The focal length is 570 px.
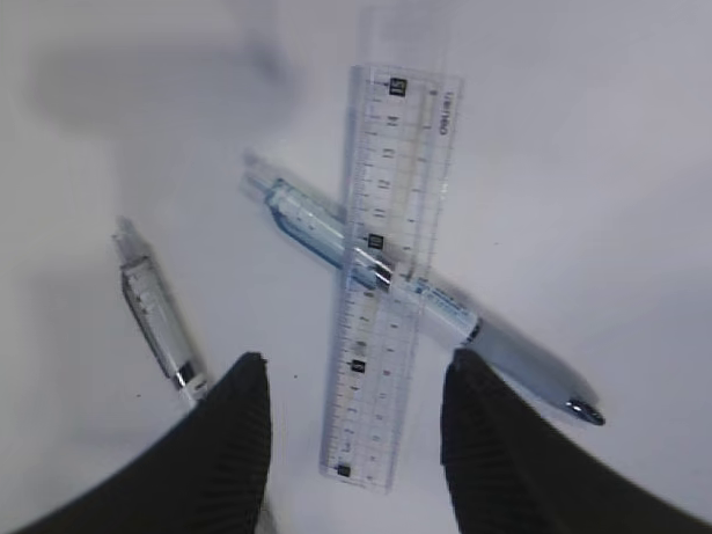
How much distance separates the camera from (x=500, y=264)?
0.193 meters

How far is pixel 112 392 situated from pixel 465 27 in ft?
0.639

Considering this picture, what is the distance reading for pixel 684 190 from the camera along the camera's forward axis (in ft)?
0.578

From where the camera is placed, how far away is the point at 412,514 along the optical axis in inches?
9.11

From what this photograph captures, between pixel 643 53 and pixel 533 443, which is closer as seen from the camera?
pixel 533 443

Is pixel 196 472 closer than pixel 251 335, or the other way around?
pixel 196 472

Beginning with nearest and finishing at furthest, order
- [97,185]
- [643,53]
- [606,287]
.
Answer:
1. [643,53]
2. [606,287]
3. [97,185]

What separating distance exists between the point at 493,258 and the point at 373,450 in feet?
0.293

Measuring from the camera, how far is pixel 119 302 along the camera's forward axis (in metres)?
0.224

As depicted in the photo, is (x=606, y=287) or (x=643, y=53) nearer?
(x=643, y=53)

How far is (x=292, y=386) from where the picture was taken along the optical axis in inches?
8.76

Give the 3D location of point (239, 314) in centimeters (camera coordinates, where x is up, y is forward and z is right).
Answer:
(-1.8, 21.7, -4.4)

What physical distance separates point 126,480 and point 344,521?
18.3 cm

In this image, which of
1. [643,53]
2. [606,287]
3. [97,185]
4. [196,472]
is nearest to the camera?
[196,472]

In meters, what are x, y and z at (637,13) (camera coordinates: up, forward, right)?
(0.073, 0.163, 0.081)

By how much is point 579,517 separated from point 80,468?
24.7 cm

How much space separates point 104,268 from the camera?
0.723 feet

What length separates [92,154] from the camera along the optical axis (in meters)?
0.206

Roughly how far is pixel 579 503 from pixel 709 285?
0.147m

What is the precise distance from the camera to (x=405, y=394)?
213 mm

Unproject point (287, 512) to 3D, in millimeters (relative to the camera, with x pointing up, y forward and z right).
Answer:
(-102, 242, -28)

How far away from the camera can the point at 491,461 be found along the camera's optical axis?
0.087 meters

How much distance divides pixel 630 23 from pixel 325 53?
0.091 m
